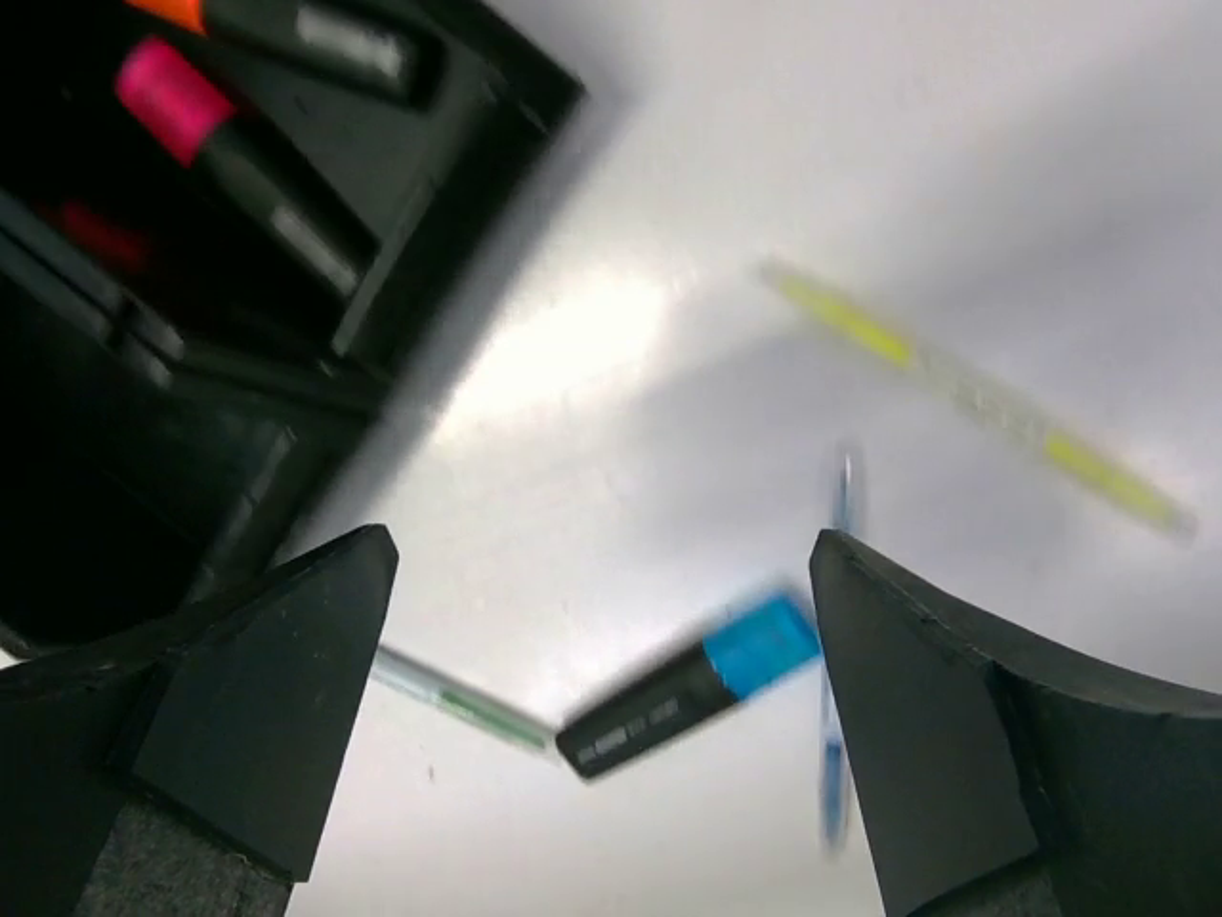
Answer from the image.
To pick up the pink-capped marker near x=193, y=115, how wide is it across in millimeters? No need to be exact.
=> Approx. 37 mm
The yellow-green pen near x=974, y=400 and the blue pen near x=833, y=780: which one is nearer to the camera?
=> The yellow-green pen
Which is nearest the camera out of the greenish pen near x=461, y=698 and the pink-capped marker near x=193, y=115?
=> The pink-capped marker
